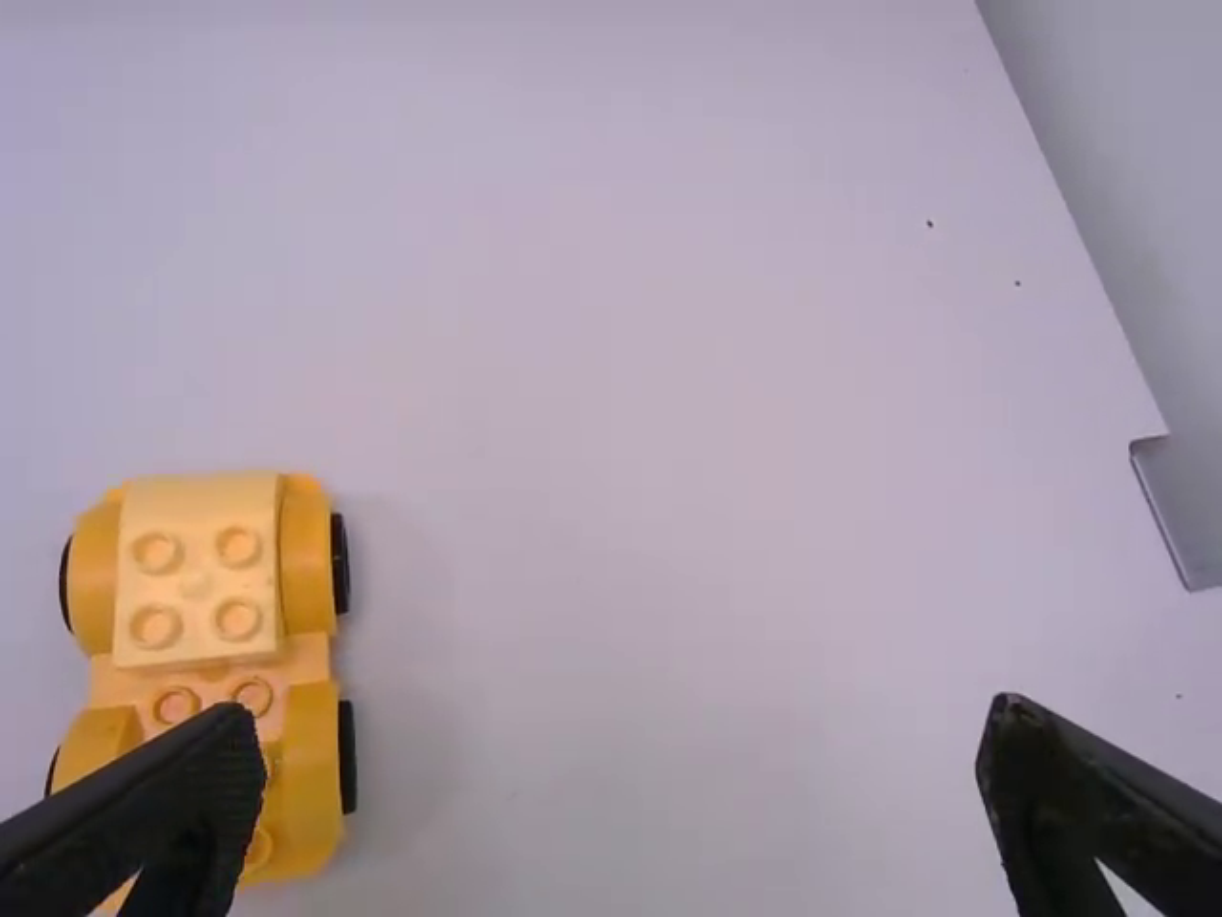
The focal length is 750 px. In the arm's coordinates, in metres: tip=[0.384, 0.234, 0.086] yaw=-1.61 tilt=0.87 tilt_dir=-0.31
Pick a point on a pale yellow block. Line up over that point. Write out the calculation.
Pale yellow block: pixel (197, 583)
Spot straight below the gripper: (486, 752)
Error right in the image ~ -0.070 m
Error up in the image ~ 0.034 m
Image right, in the arm's axes = (cos(yaw), sin(yaw)) = (cos(-1.61), sin(-1.61)) = (-0.039, -0.999)
Image up, in the arm's axes = (-sin(yaw), cos(yaw)) = (0.999, -0.039)
Move = error right * image right + error up * image up = -0.070 * (-0.039, -0.999) + 0.034 * (0.999, -0.039) = (0.037, 0.069) m
Goal = tip + move = (0.384, 0.234) + (0.037, 0.069) = (0.421, 0.303) m
Distance to move = sqrt(0.037**2 + 0.069**2) = 0.078 m
Lined up to begin with (within 0.02 m)? 0.078 >= 0.02, so no
